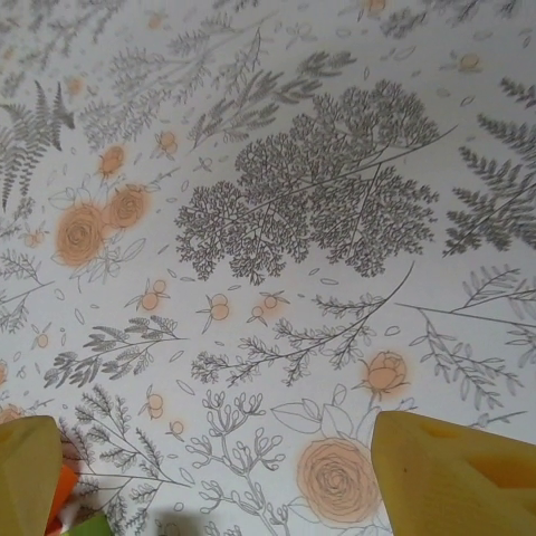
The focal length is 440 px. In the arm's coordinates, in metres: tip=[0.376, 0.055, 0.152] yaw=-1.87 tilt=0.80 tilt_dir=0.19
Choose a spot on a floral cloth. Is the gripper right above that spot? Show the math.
Floral cloth: pixel (216, 231)
Where the gripper would land: (335, 399)
Gap right in the image ~ -0.062 m
Gap up in the image ~ 0.096 m
Image right, in the arm's axes = (cos(yaw), sin(yaw)) = (cos(-1.87), sin(-1.87)) = (-0.295, -0.956)
Image up, in the arm's axes = (-sin(yaw), cos(yaw)) = (0.956, -0.295)
Move = gap right * image right + gap up * image up = -0.062 * (-0.295, -0.956) + 0.096 * (0.956, -0.295) = (0.110, 0.031) m
Target = tip + move = (0.376, 0.055) + (0.110, 0.031) = (0.486, 0.086) m
Distance to move = sqrt(0.110**2 + 0.031**2) = 0.114 m
Lined up (within 0.02 m)? 0.114 >= 0.02, so no
